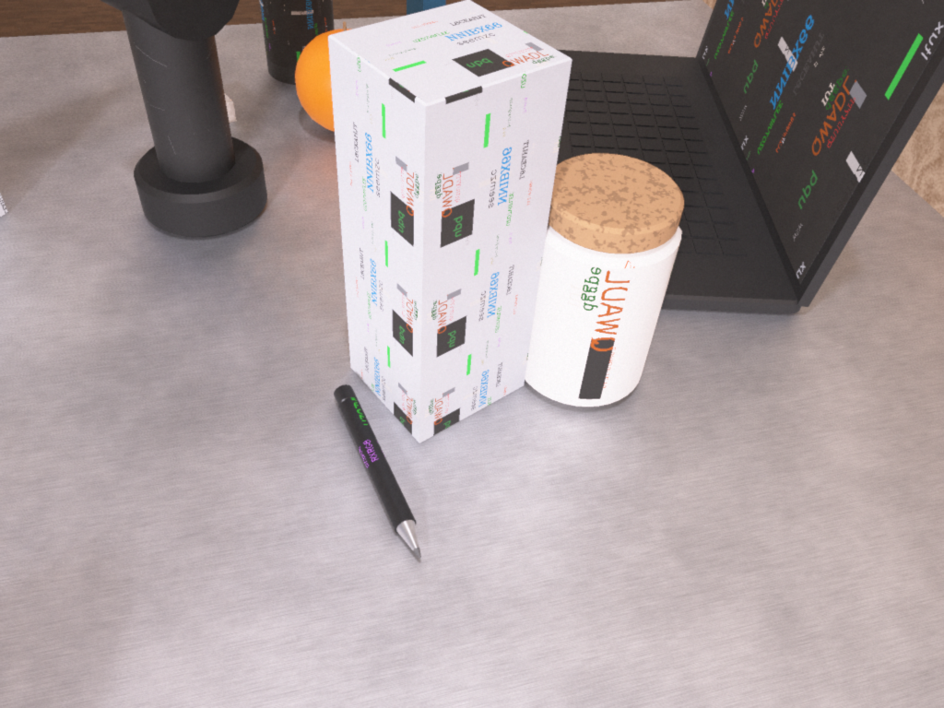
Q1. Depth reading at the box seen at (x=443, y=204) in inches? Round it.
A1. 14 inches

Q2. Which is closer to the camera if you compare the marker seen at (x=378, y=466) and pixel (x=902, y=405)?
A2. the marker seen at (x=378, y=466)

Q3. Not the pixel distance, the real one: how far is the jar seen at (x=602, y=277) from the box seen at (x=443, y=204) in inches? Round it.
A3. 4 inches

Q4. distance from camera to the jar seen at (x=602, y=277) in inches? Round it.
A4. 16 inches

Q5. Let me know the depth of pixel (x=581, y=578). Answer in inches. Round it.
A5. 16 inches

